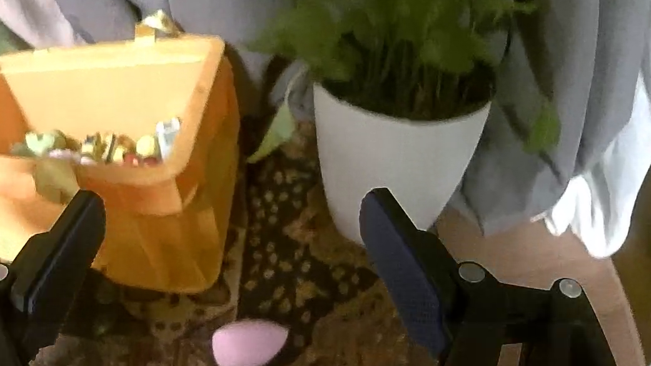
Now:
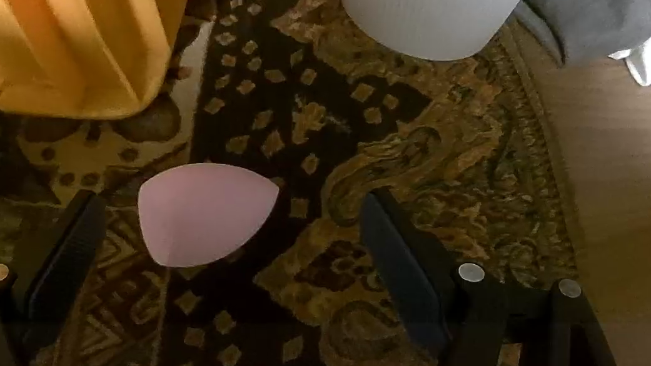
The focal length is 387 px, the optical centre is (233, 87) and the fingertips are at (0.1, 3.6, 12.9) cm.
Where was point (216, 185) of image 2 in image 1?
[252, 329]
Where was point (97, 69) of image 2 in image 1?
[182, 264]
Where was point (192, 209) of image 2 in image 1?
[240, 342]
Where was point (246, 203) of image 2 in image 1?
[270, 338]
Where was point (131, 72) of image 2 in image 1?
[201, 263]
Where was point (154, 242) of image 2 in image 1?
[219, 360]
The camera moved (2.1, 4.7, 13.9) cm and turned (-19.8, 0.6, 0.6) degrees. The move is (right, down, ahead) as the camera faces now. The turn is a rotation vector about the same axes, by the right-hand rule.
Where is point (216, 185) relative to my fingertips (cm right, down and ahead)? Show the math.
Same point in image 1: (252, 329)
Lens distortion: too large to triangulate
Depth ≈ 13.1 cm
Right of the camera = (x − centre x) × depth / focal length = (216 − 233) × 13.1 / 387 = -0.6 cm
Down from the camera = (y − centre y) × depth / focal length = (185 − 87) × 13.1 / 387 = 3.3 cm
Offset = (right, down, depth) − fingertips = (-0.6, 3.3, 13.1) − (0.1, 3.6, 12.9) = (-0.7, -0.3, 0.2) cm
Between the fingers? yes
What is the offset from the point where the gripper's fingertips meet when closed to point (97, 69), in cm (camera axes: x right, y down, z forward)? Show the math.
Same point in image 1: (182, 264)
Lens distortion: large, but it has little effect on this depth
With the camera's turn undone = (182, 264) rotated by (19.8, -0.6, -0.6) degrees = (184, 120)
Shift in x = 184 − 97 = 87 px
Pixels from centre = 184 − 233 = -49 px
Depth = (focal length × move right − pixels from centre × move ahead) / shift = (387 × 2.1 − (-49) × 13.9) / 87 = (812.7 − (-681.1)) / 87 = 1493.8 / 87 = 17.2 cm
Right of the camera ≈ -6.3 cm
Down from the camera ≈ -0.8 cm
Offset = (right, down, depth) − fingertips = (-6.3, -0.8, 17.2) − (0.1, 3.6, 12.9) = (-6.4, -4.4, 4.3) cm
Between the fingers? no
